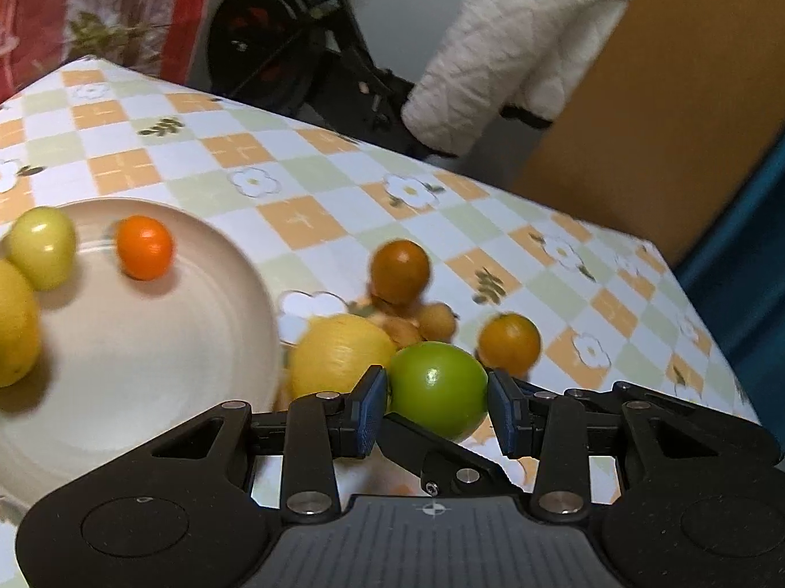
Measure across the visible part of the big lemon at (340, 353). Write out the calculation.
Actual size ≈ 4.9 cm
Edges: (292, 359), (394, 347)
Size in pixels = √((394 - 292)² + (359 - 347)²) = 103 px
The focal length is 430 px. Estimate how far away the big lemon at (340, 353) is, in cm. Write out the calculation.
Distance from the camera = focal length · actual size / size in pixels = 430 · 4.9 / 103 = 20.5 cm
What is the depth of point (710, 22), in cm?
45.0
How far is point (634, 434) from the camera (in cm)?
8.0
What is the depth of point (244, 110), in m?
0.405
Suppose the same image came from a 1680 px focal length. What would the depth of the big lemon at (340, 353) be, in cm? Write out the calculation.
Distance from the camera = focal length · actual size / size in pixels = 1680 · 4.9 / 103 = 79.9 cm
